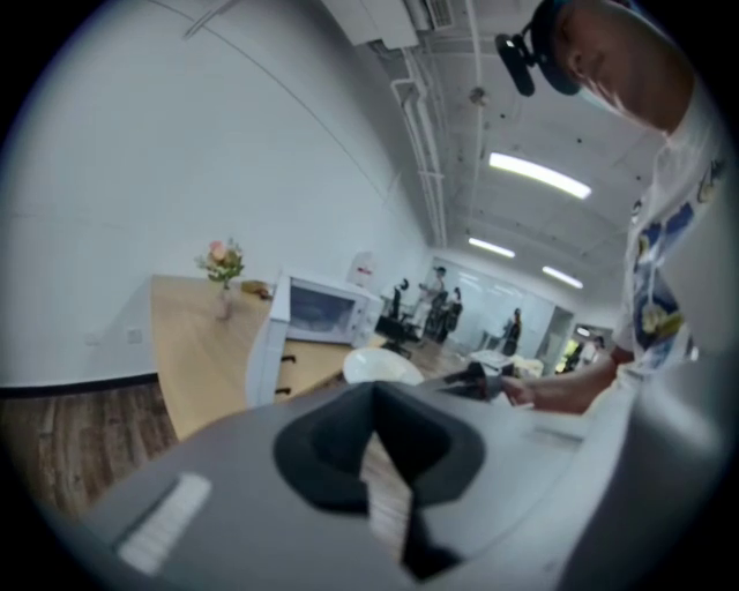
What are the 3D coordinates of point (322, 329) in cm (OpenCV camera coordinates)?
(-21.0, 14.5, 73.1)

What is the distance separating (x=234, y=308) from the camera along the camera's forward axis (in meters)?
0.682

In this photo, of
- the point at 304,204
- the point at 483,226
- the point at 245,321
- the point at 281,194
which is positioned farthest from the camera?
the point at 483,226

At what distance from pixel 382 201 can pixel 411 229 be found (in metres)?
1.558

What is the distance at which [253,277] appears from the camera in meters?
1.172

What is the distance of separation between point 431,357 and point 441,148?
11.822 feet

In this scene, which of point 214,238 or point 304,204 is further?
point 304,204

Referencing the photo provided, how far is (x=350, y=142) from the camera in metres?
1.394

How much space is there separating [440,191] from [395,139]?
1111 mm

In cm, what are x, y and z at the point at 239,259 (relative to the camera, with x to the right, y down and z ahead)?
(-45.4, -12.8, 51.2)

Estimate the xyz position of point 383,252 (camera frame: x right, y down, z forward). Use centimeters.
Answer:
(21.8, -76.4, 296.3)

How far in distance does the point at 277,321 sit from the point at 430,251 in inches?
243.61

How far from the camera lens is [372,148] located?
168.6 cm

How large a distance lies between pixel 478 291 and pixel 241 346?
6.022 meters

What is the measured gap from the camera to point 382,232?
2660 mm

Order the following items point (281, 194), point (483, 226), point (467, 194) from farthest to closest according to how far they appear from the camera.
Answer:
point (483, 226) → point (467, 194) → point (281, 194)

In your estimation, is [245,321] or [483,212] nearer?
[245,321]

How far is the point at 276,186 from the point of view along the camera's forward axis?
103.7cm

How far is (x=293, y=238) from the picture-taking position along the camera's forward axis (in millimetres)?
1372

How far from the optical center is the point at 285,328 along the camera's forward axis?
0.836ft

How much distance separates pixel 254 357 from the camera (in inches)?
10.16

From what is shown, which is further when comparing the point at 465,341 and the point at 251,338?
the point at 465,341

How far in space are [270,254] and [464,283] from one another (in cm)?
559.1
